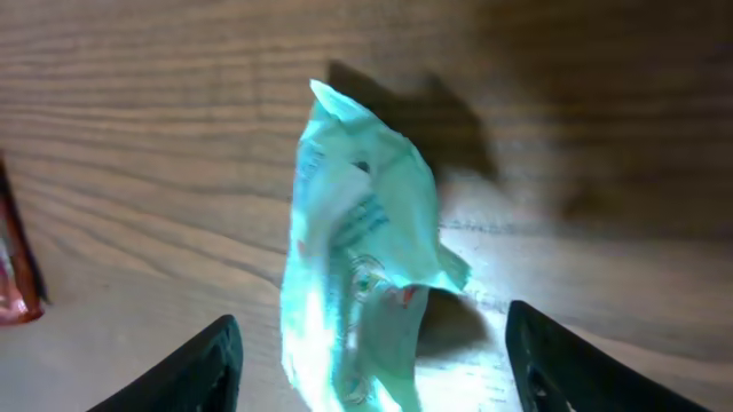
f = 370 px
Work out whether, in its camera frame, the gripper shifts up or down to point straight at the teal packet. Up.
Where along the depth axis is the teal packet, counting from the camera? 10.2 centimetres.
